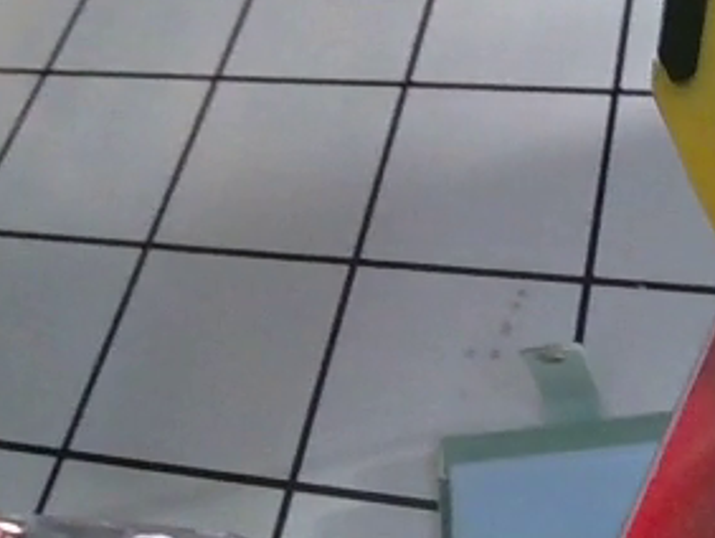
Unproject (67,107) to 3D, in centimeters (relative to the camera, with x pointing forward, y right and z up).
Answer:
(53.0, -14.6, 8.2)

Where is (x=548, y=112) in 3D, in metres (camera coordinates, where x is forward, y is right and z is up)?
(0.449, 0.087, 0.071)

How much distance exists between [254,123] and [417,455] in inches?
7.58

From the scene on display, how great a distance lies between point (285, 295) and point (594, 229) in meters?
0.134

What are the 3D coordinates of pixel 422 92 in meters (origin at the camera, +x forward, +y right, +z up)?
(0.475, 0.031, 0.084)

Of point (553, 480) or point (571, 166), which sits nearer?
point (553, 480)

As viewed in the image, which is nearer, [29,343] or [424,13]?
[29,343]

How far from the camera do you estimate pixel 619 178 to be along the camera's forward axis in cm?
42.0

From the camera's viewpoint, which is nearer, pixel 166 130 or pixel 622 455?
pixel 622 455

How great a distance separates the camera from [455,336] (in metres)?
0.402

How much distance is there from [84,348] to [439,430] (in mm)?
163

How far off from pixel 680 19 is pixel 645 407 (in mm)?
274

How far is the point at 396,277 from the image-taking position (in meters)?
0.425

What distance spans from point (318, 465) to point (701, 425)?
1.014 feet

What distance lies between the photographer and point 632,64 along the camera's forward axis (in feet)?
1.480

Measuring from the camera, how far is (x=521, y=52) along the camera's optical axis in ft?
1.550

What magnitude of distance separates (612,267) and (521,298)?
0.039 m

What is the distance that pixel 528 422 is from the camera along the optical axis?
373 millimetres

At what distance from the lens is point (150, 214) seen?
0.478m

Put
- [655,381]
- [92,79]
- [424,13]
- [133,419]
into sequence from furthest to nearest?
[92,79], [424,13], [133,419], [655,381]

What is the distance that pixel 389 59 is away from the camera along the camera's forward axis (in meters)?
0.492

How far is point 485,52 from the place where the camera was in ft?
1.568

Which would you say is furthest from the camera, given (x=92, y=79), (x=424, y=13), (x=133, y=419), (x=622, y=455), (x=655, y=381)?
(x=92, y=79)
